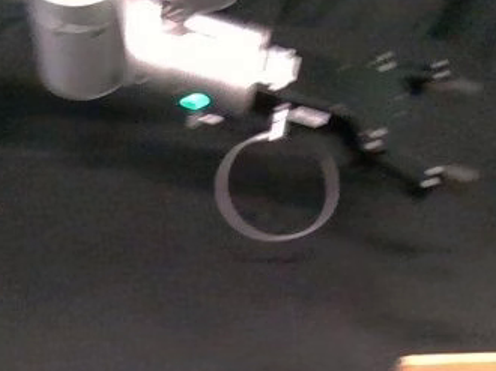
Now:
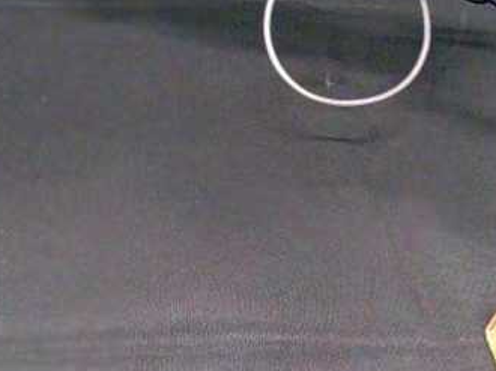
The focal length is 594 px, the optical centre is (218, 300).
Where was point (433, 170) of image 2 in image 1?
[343, 281]
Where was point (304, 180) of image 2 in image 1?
[251, 293]
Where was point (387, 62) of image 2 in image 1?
[304, 199]
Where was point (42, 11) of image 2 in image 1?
[41, 160]
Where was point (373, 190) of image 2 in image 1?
[301, 298]
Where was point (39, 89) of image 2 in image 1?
[46, 225]
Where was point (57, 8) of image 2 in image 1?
[53, 158]
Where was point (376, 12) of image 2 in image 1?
[297, 157]
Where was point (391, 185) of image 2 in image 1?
[314, 294]
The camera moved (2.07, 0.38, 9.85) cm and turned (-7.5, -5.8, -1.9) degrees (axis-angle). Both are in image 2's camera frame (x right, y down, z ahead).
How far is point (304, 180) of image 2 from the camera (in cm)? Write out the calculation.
Match in image 1: (251, 293)
Lens distortion: small
With the camera's turn undone = (251, 293) rotated by (7.5, 5.8, 1.9) degrees = (314, 216)
Parallax in y = 216 - 180 = 36 px
Pixels from centre = 216 - 300 = -84 px
Depth = (focal length * move down - pixels from centre * move ahead) / parallax = (594 * 0.38 - (-84) * 9.85) / 36 = (225.72 - (-827.4)) / 36 = 1053.12 / 36 = 29.3 cm
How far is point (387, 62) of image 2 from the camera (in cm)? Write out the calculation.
Match in image 1: (304, 199)
Lens distortion: small
With the camera's turn undone = (304, 199) rotated by (7.5, 5.8, 1.9) degrees = (375, 118)
Parallax in y = 118 - 62 = 56 px
Pixels from centre = 118 - 300 = -182 px
Depth = (focal length * move down - pixels from centre * move ahead) / parallax = (594 * 0.38 - (-182) * 9.85) / 56 = (225.72 - (-1792.7)) / 56 = 2018.42 / 56 = 36.0 cm
